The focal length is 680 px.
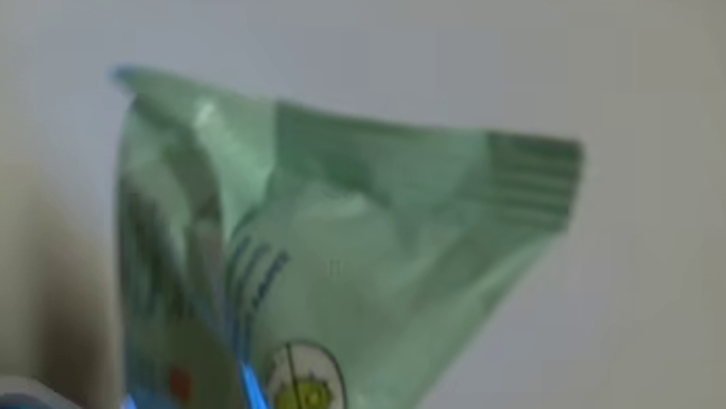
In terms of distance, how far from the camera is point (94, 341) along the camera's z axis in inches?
11.33

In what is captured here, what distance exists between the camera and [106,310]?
28.2 cm

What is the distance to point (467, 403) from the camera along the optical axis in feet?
1.010

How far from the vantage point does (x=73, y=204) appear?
0.853ft

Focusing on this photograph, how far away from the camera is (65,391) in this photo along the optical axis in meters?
0.298

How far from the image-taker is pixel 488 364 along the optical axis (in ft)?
0.990

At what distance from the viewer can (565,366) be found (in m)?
0.304

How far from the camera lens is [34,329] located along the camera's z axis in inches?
11.09

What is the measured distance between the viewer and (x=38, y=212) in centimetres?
25.9
